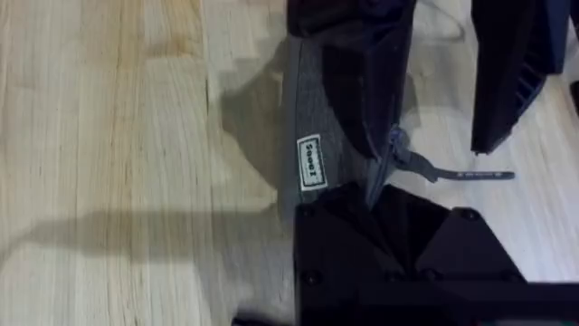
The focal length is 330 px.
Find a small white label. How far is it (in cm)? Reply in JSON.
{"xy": [312, 173], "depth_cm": 20.7}
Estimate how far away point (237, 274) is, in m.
0.24
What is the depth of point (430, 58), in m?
0.34
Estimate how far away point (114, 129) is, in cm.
24.1
